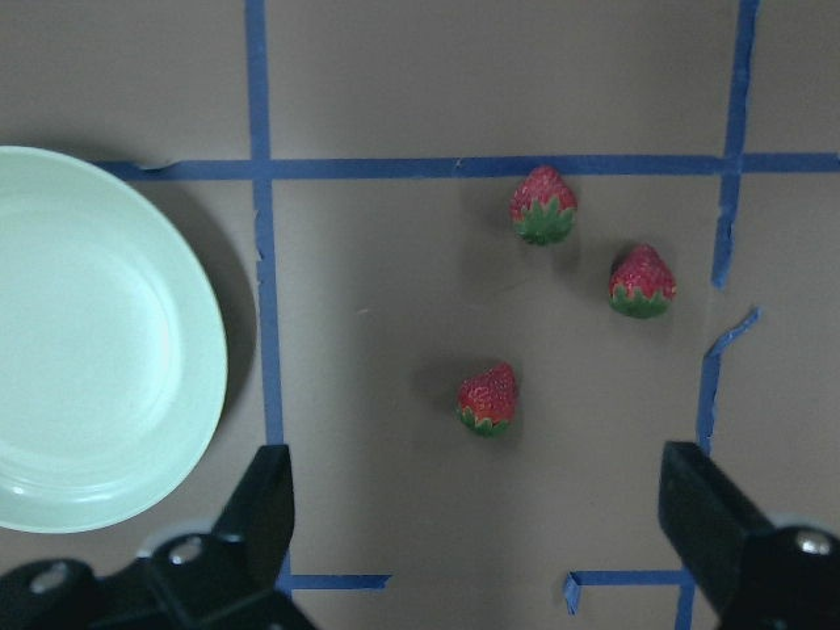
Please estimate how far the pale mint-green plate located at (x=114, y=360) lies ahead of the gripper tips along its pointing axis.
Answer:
Estimated 0.155 m.
